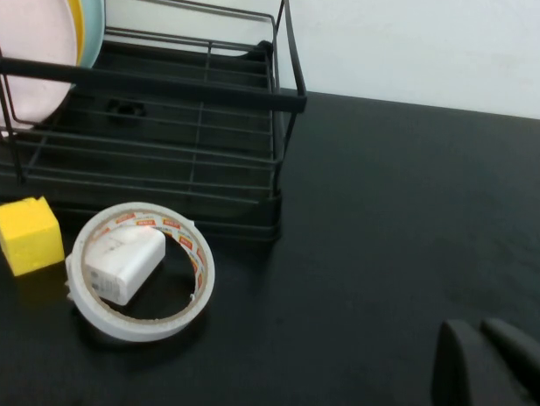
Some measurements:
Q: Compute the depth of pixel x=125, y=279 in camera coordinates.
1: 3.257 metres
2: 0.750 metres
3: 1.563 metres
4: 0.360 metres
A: 4
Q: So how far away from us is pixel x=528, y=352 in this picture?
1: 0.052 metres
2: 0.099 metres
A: 2
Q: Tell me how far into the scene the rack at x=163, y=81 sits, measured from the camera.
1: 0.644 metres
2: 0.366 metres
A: 2
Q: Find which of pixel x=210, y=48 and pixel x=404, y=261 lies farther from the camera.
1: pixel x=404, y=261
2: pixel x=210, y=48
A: 2
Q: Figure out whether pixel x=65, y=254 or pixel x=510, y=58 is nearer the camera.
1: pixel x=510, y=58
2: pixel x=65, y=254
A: 2
